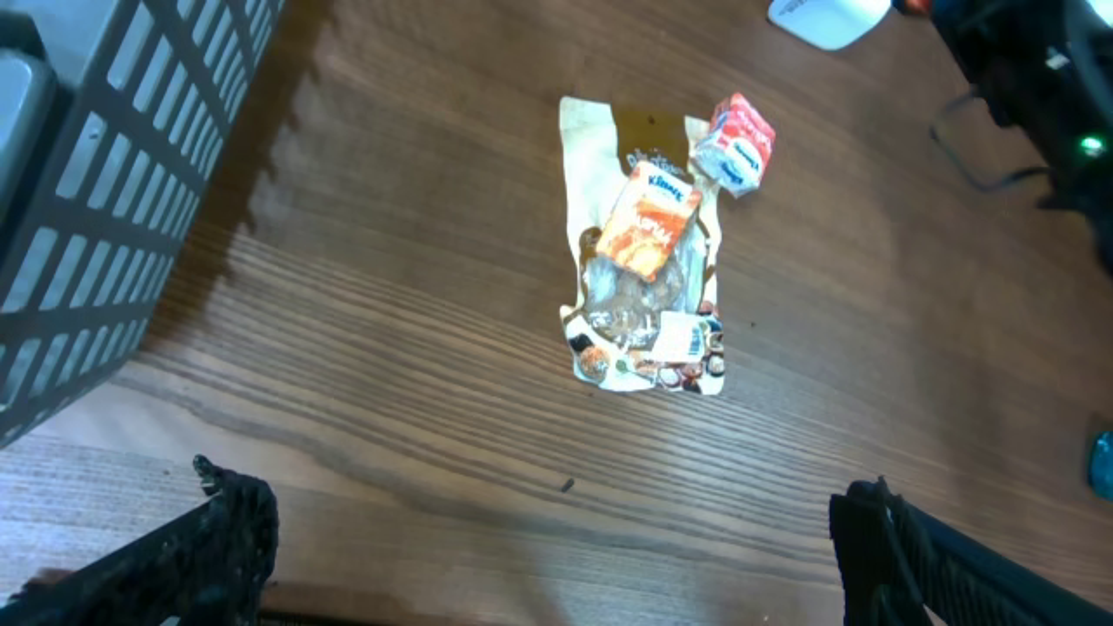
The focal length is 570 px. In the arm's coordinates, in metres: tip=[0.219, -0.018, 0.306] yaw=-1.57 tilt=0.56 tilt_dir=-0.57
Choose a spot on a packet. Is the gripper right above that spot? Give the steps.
Packet: pixel (644, 327)
Where the gripper would land: (409, 362)
Error right in the image ~ 0.172 m
Error up in the image ~ 0.026 m
Image right, in the arm's axes = (cos(yaw), sin(yaw)) = (cos(-1.57), sin(-1.57)) = (0.001, -1.000)
Image up, in the arm's axes = (-sin(yaw), cos(yaw)) = (1.000, 0.001)
Move = error right * image right + error up * image up = 0.172 * (0.001, -1.000) + 0.026 * (1.000, 0.001) = (0.026, -0.172) m
New position = tip + move = (0.219, -0.018) + (0.026, -0.172) = (0.245, -0.190) m
Length of the move = sqrt(0.026**2 + (-0.172)**2) = 0.174 m
Lined up (within 0.02 m)? 0.174 >= 0.02, so no
